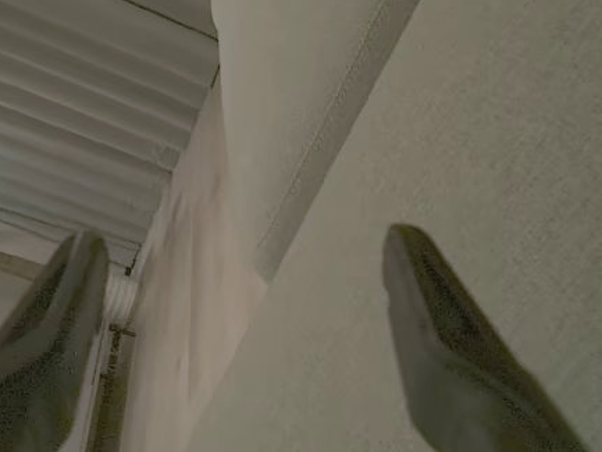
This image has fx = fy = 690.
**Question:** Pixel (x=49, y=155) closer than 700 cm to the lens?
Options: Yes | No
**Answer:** Yes

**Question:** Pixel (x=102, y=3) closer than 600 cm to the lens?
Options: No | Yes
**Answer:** Yes

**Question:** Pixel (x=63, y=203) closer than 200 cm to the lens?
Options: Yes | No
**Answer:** No

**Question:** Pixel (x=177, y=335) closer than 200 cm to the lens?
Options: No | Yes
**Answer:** No

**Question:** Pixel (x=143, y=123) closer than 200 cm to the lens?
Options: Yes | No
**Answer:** No

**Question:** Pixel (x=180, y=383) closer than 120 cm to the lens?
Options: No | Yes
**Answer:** No

